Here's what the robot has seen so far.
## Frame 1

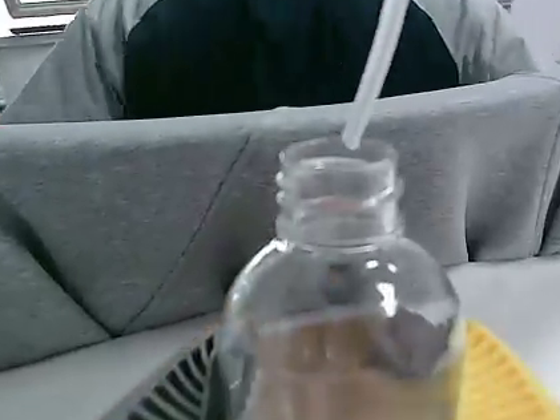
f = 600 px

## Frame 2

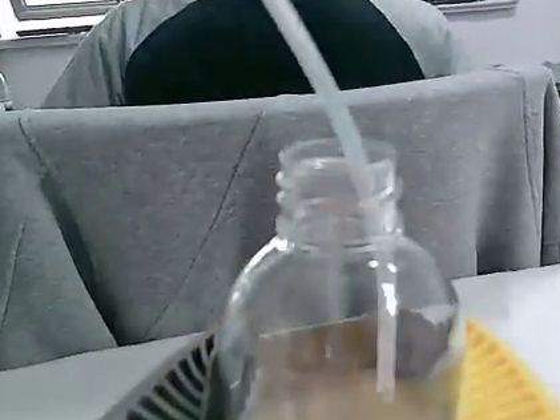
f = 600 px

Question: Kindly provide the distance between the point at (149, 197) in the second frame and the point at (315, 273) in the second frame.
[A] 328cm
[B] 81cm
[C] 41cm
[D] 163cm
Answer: [C]

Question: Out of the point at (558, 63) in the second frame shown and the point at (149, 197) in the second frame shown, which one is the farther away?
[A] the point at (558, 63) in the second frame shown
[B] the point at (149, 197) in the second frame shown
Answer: [A]

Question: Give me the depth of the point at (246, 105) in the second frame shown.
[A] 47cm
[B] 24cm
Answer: [A]

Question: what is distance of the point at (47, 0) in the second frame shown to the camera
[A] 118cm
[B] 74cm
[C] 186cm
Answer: [C]

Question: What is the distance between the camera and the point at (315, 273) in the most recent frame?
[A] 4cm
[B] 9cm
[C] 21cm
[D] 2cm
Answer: [B]

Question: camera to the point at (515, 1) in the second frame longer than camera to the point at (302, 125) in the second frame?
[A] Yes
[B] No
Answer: [A]

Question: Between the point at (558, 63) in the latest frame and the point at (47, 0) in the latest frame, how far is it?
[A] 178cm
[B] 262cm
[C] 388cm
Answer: [A]

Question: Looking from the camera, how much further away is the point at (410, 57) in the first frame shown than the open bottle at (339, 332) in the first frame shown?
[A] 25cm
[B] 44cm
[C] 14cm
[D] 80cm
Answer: [B]

